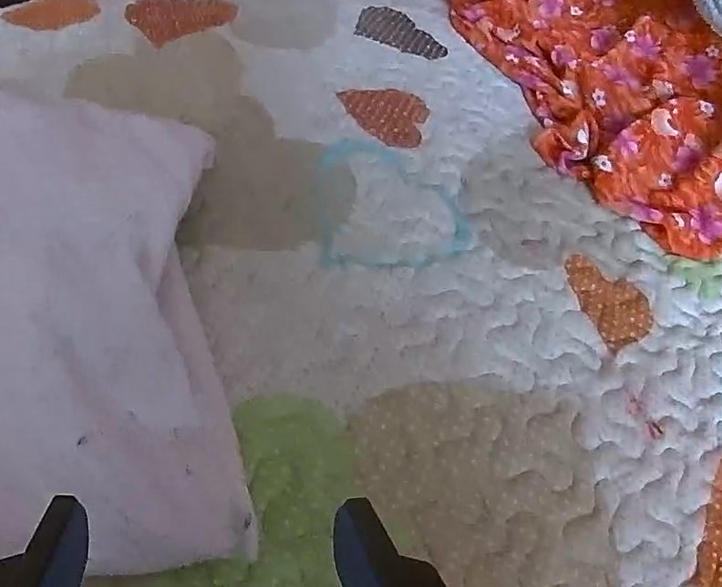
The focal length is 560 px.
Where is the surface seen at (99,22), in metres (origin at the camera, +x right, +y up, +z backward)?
(-0.185, 0.218, -0.365)

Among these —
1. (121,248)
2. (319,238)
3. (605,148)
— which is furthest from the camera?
(605,148)

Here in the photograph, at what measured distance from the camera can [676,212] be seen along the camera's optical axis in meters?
0.325

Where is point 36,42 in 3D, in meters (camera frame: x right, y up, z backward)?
(-0.227, 0.200, -0.342)

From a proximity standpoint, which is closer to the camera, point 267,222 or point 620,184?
point 267,222

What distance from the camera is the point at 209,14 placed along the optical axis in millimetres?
384

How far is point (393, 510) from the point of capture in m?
0.190

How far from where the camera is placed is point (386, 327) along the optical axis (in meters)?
0.244

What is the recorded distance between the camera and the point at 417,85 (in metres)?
0.371

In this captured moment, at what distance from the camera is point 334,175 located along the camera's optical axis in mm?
301

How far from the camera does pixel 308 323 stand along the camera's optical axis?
238mm

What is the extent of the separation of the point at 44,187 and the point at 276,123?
0.498ft

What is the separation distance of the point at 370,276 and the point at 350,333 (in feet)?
0.114

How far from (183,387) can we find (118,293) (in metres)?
0.040

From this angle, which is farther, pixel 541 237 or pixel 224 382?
pixel 541 237

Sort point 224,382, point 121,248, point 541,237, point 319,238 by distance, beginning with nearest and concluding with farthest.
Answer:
point 121,248
point 224,382
point 319,238
point 541,237

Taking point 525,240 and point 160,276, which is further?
point 525,240

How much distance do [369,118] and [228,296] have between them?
0.161 m

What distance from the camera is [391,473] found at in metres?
0.199

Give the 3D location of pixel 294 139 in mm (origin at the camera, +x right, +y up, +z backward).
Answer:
(-35, 89, -313)

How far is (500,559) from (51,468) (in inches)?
6.17

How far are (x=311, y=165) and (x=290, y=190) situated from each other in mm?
25

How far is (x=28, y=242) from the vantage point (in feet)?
0.596
